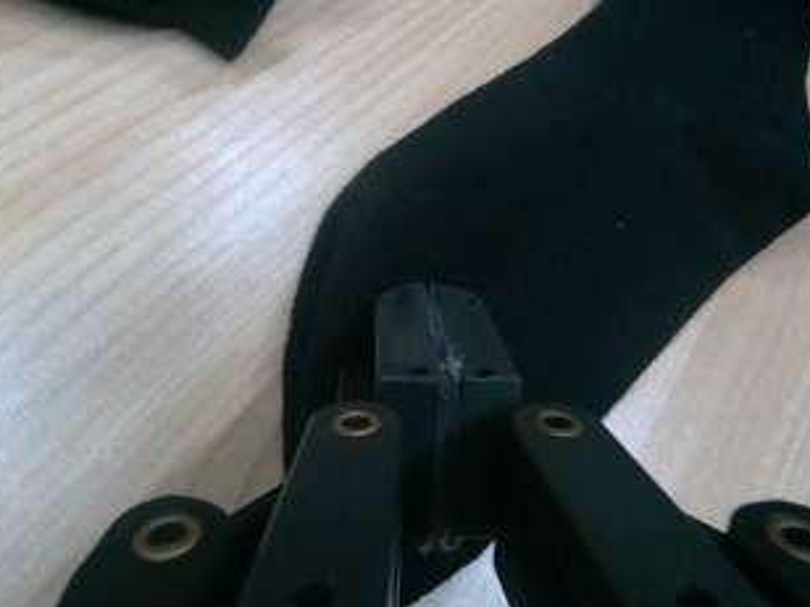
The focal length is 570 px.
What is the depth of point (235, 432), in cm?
10.0
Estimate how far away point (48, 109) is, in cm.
11.7
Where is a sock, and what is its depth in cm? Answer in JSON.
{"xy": [600, 198], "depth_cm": 13.7}
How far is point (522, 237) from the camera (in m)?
0.122
